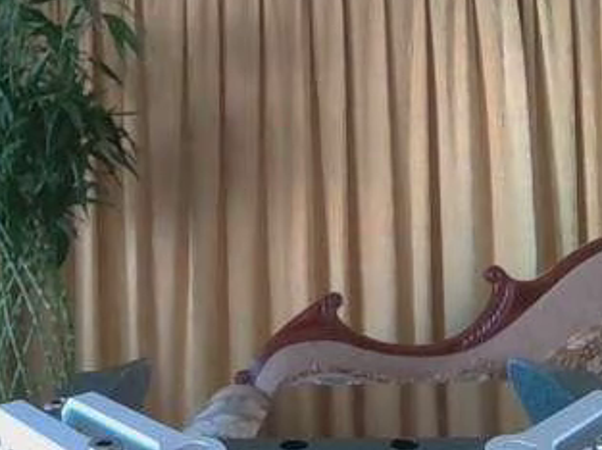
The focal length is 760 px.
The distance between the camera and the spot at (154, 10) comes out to 11 ft.
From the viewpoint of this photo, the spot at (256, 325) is 10 ft away.
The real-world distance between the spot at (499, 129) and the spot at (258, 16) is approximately 4 ft.
